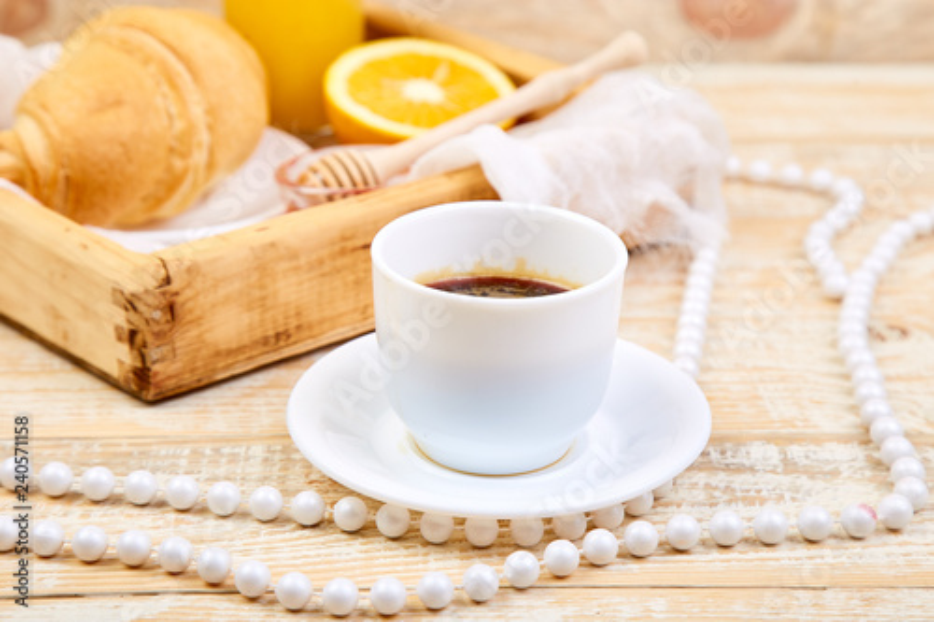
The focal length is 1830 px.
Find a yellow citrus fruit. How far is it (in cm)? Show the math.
Location: (406, 88)
Edges: (325, 99), (503, 73)
Size in pixels = sqrt((503 - 325)**2 + (99 - 73)**2) = 180 px
Real size ~ 6.9 cm
Depth = focal length * real size / size in pixels = 1830 * 6.9 / 180 = 70.2 cm
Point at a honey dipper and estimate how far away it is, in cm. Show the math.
Location: (495, 111)
Edges: (305, 185), (645, 43)
Size in pixels = sqrt((645 - 305)**2 + (185 - 43)**2) = 368 px
Real size ~ 13.0 cm
Depth = focal length * real size / size in pixels = 1830 * 13.0 / 368 = 64.6 cm
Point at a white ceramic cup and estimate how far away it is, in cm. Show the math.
Location: (490, 342)
Edges: (490, 473), (501, 202)
Size in pixels = sqrt((501 - 490)**2 + (473 - 202)**2) = 271 px
Real size ~ 7.3 cm
Depth = focal length * real size / size in pixels = 1830 * 7.3 / 271 = 49.3 cm
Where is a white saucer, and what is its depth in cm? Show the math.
Location: (572, 484)
Edges: (292, 436), (703, 443)
Size in pixels = sqrt((703 - 292)**2 + (443 - 436)**2) = 411 px
Real size ~ 11.5 cm
Depth = focal length * real size / size in pixels = 1830 * 11.5 / 411 = 51.2 cm
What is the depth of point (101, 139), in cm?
62.2
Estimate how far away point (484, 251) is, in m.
0.532
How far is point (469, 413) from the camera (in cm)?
49.1
